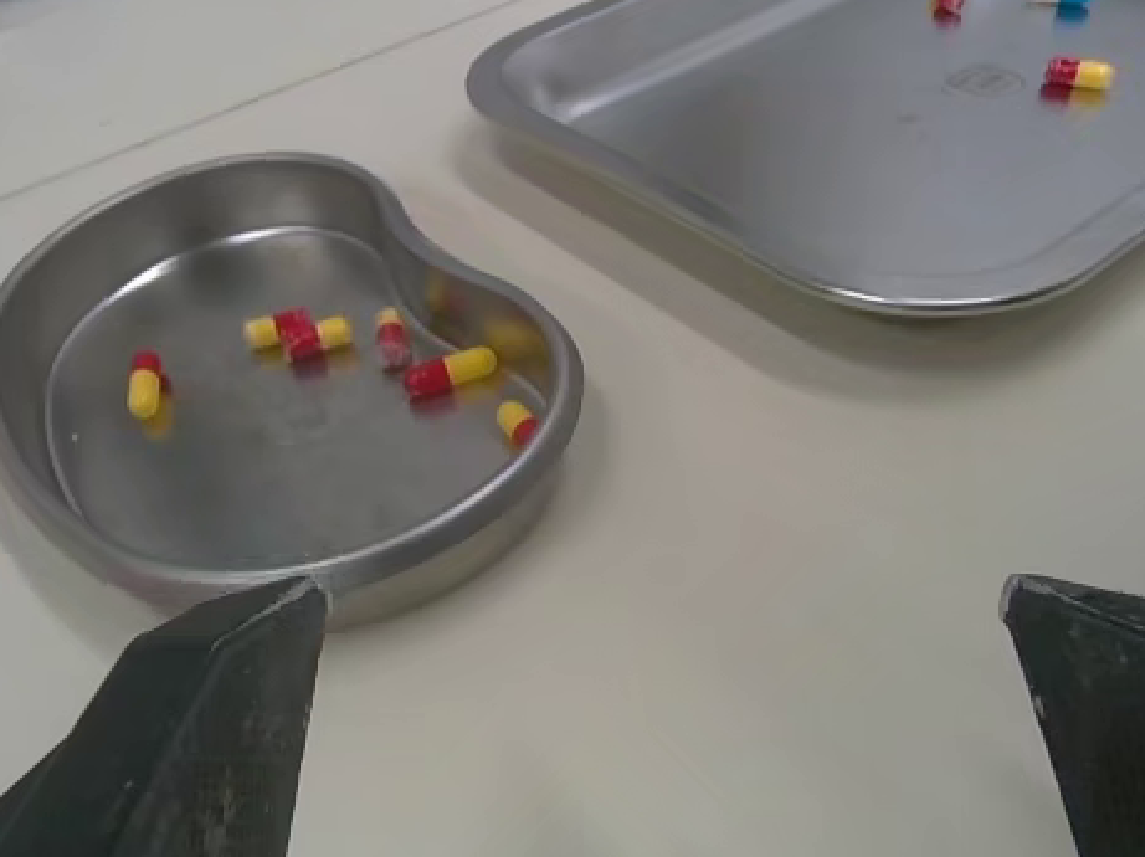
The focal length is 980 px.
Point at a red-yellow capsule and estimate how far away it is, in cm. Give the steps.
Position in the image: (430, 378)
Edges: (405, 387), (495, 359)
Size in the image = √((495 - 405)² + (387 - 359)²) = 94 px
True size ≈ 2.2 cm
Depth = focal length × true size / size in the image = 980 × 2.2 / 94 = 22.9 cm
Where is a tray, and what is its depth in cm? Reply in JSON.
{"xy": [1027, 190], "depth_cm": 27.6}
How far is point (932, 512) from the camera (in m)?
0.20
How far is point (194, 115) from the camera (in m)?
0.37
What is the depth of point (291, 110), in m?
0.36
